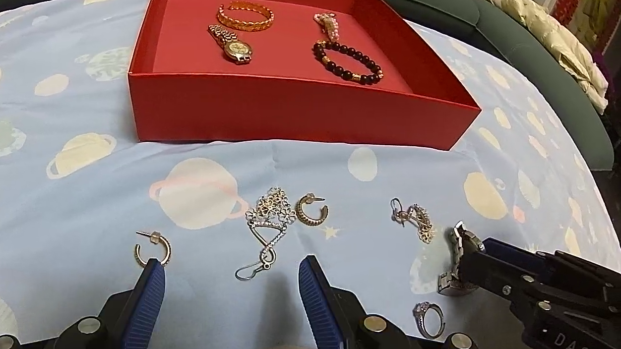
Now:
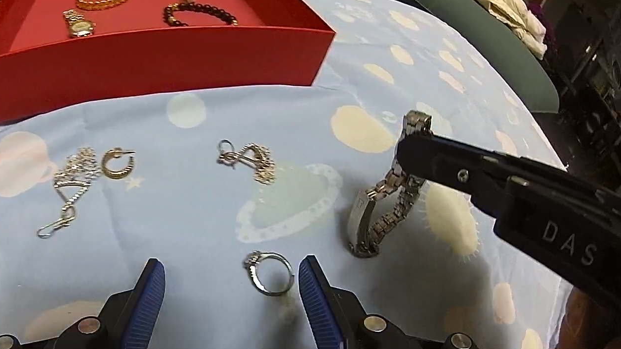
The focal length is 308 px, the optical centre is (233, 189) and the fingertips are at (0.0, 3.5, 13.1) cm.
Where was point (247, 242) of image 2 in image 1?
[416, 293]
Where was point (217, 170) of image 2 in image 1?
[392, 226]
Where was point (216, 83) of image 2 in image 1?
[380, 139]
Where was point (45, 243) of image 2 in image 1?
[245, 285]
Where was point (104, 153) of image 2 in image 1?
[299, 198]
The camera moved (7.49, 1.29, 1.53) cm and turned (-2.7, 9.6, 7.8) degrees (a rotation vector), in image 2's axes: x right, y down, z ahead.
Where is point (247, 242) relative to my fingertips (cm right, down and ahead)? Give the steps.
In image 1: (416, 293)
Lens distortion: too large to triangulate
Depth ≈ 14.2 cm
Right of the camera = (x − centre x) × depth / focal length = (247 − 233) × 14.2 / 308 = 0.6 cm
Down from the camera = (y − centre y) × depth / focal length = (242 − 189) × 14.2 / 308 = 2.4 cm
From the fingertips = (right, down, depth) − fingertips = (0.6, 2.4, 14.2) − (0.0, 3.5, 13.1) = (0.6, -1.1, 1.1) cm
Between the fingers? maybe
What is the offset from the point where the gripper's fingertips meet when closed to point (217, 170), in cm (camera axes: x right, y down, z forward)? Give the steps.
In image 1: (392, 226)
Lens distortion: too large to triangulate
Depth ≈ 16.1 cm
Right of the camera = (x − centre x) × depth / focal length = (217 − 233) × 16.1 / 308 = -0.8 cm
Down from the camera = (y − centre y) × depth / focal length = (170 − 189) × 16.1 / 308 = -1.0 cm
From the fingertips = (right, down, depth) − fingertips = (-0.8, -1.0, 16.1) − (0.0, 3.5, 13.1) = (-0.8, -4.5, 3.0) cm
Between the fingers? no
